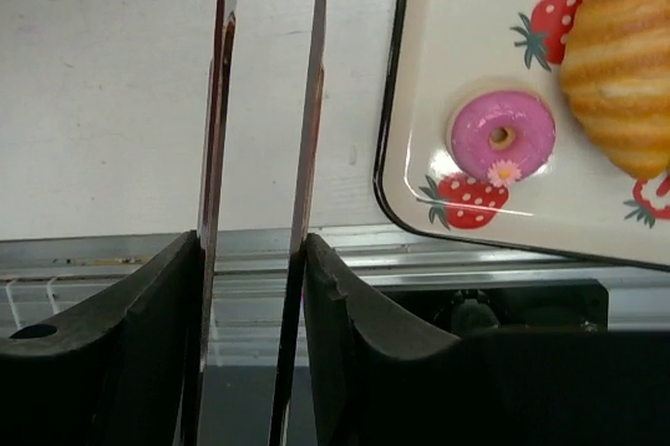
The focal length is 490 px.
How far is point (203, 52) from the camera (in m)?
0.39
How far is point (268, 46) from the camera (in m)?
0.38
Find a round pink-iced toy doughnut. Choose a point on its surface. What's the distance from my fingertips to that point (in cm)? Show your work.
Where the fingertips would meet: pixel (251, 246), depth ~ 14.9 cm
Round pink-iced toy doughnut: pixel (502, 133), depth ~ 32.6 cm
Ahead = object depth - fingertip depth = 32.6 - 14.9 = 17.7 cm
Right of the fingertips ~ 16.1 cm
Down from the fingertips ~ -5.5 cm
Distance = sqrt(ahead**2 + right**2 + down**2) = sqrt(17.7**2 + 16.1**2 + (-5.5)**2) = 24.6 cm
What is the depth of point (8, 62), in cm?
42.7
